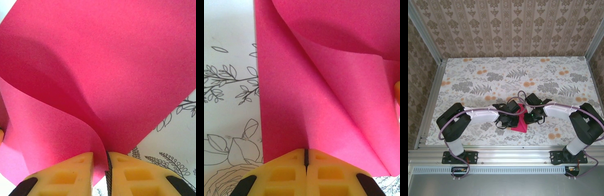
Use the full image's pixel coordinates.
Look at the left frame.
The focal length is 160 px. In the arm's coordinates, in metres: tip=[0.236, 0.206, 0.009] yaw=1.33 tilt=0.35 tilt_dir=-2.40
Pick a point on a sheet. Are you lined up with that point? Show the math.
Sheet: at (110, 61)
Where the gripper would land: (101, 158)
Gap right in the image ≈ 0.007 m
Gap up in the image ≈ 0.055 m
Image right, in the arm's axes = (cos(yaw), sin(yaw)) = (cos(1.33), sin(1.33)) = (0.238, 0.971)
Image up, in the arm's axes = (-sin(yaw), cos(yaw)) = (-0.971, 0.238)
Move = gap right × image right + gap up × image up = 0.007 × (0.238, 0.971) + 0.055 × (-0.971, 0.238) = (-0.052, 0.020) m
New position = tip + move = (0.236, 0.206) + (-0.052, 0.020) = (0.184, 0.226) m
Length of the move = √((-0.052)² + 0.020²) = 0.056 m
Lined up (within 0.02 m)? 0.056 ≥ 0.02, so no
